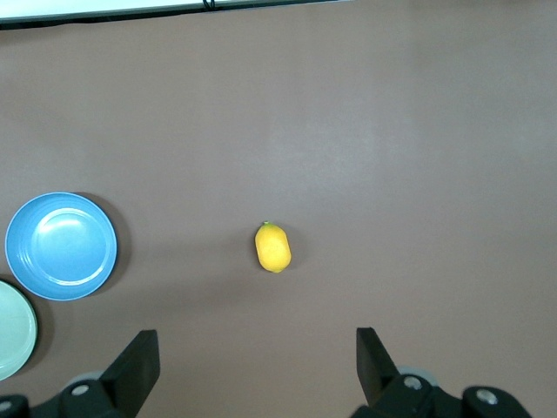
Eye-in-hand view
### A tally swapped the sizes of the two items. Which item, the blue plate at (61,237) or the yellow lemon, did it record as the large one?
The yellow lemon

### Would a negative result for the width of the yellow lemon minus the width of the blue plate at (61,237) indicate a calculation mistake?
No

